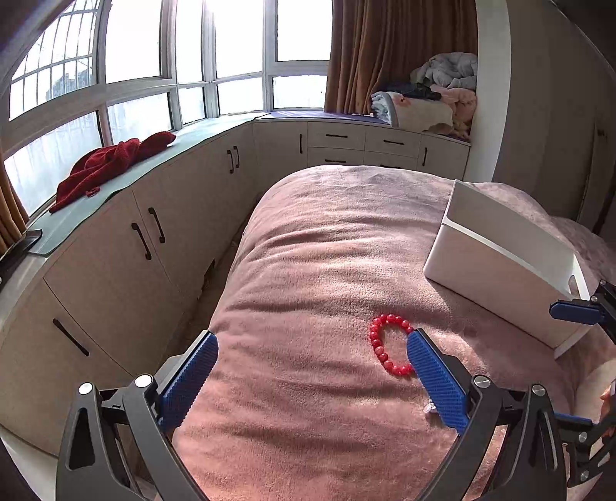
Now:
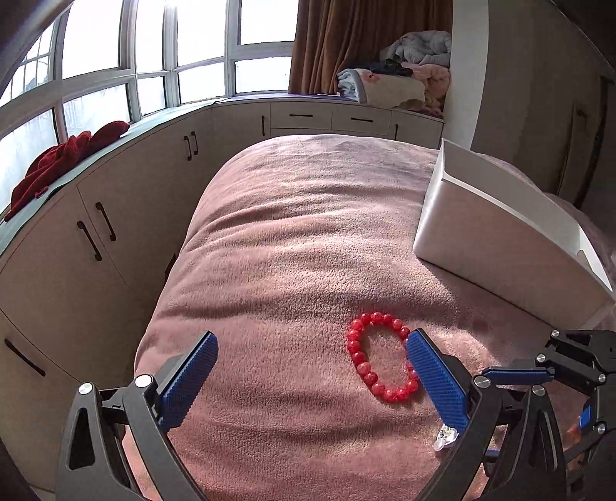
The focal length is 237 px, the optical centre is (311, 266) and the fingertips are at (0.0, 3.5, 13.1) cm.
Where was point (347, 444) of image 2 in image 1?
[364, 399]
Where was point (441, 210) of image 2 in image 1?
[445, 247]
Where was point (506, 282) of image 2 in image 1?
[498, 302]
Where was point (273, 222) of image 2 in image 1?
[320, 245]
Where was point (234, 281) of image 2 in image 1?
[292, 286]
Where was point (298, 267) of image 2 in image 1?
[338, 279]
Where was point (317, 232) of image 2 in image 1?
[353, 254]
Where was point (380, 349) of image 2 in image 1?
[392, 340]
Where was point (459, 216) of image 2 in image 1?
[459, 252]
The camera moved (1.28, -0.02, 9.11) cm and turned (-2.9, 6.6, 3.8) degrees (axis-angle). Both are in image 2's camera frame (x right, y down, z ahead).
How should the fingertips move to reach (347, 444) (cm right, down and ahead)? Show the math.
Same point in image 1: (364, 399)
Lens distortion: too large to triangulate
Depth by eye ≈ 12.2 cm
Right of the camera ≈ 2.4 cm
Down from the camera ≈ 11.7 cm
Offset = (right, down, depth) − fingertips = (2.4, 11.7, 12.2) − (0.0, 3.5, 13.1) = (2.4, 8.2, -0.9) cm
Is that point where the fingertips would close? no
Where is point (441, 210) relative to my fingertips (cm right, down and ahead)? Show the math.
Same point in image 1: (445, 247)
Lens distortion: too large to triangulate
Depth by eye ≈ 18.9 cm
Right of the camera ≈ 11.9 cm
Down from the camera ≈ -5.1 cm
Offset = (right, down, depth) − fingertips = (11.9, -5.1, 18.9) − (0.0, 3.5, 13.1) = (11.9, -8.6, 5.8) cm
Is that point where the fingertips would close? no
